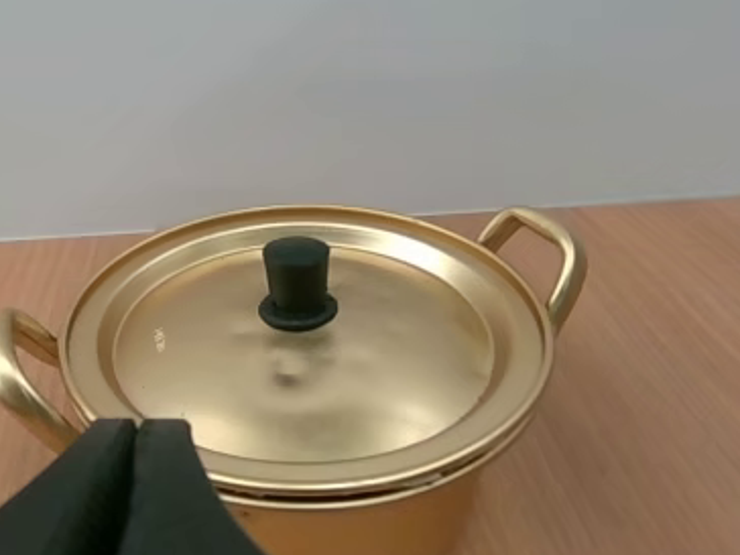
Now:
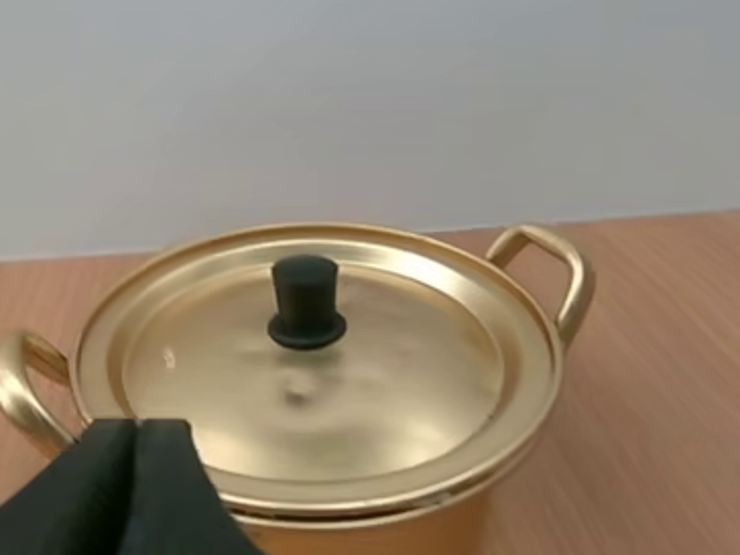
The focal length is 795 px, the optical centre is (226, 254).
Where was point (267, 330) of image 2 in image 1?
[258, 311]
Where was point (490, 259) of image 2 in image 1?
[483, 242]
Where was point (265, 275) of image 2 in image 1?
[256, 257]
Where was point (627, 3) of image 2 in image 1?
out of view
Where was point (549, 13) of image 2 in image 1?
out of view
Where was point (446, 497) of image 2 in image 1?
[436, 477]
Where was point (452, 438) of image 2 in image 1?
[442, 419]
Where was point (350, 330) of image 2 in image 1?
[341, 312]
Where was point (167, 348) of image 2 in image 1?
[158, 329]
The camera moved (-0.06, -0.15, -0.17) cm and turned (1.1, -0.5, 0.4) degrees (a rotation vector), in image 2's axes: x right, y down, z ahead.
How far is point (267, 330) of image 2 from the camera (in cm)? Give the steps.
Same point in image 1: (258, 311)
Lens distortion: small
With the camera's turn undone = (258, 311) rotated by (-1.1, 0.5, -0.4) degrees = (265, 326)
Shift in y = 326 - 330 = -4 px, too small to triangulate
Estimated depth ≈ 27.8 cm
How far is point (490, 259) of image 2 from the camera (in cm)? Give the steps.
Same point in image 1: (483, 242)
Lens distortion: small
With the camera's turn undone = (483, 242) rotated by (-1.1, 0.5, -0.4) degrees = (491, 255)
Shift in y = 255 - 259 = -4 px, too small to triangulate
Estimated depth ≈ 31.6 cm
